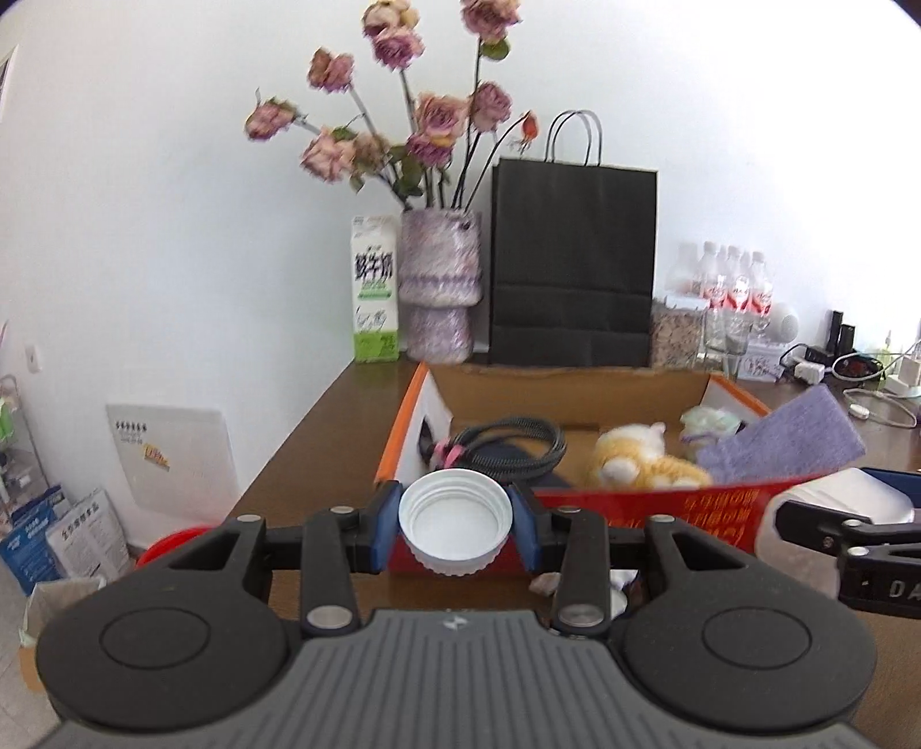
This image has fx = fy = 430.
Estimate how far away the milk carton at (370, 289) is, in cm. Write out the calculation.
True size ≈ 7.0 cm
Endpoints: (352, 289), (396, 289)
Size in the image = 396 − 352 = 44 px
Depth = focal length × true size ÷ size in the image = 430 × 7.0 ÷ 44 = 68.4 cm
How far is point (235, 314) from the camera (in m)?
0.782
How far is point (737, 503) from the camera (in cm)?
22.4
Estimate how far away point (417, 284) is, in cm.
63.9
